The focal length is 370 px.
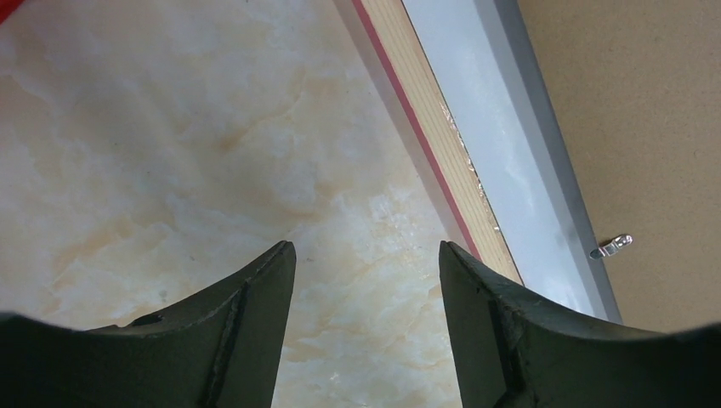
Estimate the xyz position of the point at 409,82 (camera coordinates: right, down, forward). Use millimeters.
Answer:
(23, -66, 200)

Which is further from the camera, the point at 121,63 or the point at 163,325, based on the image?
the point at 121,63

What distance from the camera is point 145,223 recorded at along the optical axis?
0.204m

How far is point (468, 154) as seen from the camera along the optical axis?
0.712ft

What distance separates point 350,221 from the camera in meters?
0.220

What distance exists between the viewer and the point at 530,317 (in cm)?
7.5

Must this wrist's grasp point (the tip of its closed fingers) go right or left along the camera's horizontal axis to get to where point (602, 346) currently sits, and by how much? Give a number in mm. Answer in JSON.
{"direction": "right", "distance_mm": 31}

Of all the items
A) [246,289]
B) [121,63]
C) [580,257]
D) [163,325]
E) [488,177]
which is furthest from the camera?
[580,257]

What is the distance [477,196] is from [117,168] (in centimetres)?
20.4

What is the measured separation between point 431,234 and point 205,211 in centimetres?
13.4

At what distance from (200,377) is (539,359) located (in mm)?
61

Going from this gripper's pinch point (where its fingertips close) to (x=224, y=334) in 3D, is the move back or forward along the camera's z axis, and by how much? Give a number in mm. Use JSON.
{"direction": "back", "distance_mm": 72}

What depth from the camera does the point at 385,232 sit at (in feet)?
0.740

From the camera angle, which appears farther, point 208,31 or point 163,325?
point 208,31

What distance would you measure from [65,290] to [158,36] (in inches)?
6.01

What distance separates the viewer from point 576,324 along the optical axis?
0.232 feet

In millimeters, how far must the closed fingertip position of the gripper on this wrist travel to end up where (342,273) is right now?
86

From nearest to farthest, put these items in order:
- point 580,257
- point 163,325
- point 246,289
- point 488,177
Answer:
1. point 163,325
2. point 246,289
3. point 488,177
4. point 580,257

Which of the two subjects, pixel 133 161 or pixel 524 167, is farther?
pixel 524 167

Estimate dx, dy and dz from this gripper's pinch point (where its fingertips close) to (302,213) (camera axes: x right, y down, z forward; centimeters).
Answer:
(-3.8, -1.4, 6.6)

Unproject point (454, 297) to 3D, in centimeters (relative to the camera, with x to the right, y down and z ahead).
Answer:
(3.0, 3.1, 12.4)

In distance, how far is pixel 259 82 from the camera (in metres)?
0.190

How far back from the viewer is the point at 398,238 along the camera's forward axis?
0.228m

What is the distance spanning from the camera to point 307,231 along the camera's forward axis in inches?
8.60

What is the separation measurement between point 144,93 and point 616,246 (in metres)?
0.276

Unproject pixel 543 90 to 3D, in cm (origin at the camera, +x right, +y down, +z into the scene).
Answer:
(9.9, -6.4, 20.5)

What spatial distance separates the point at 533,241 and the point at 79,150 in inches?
10.61
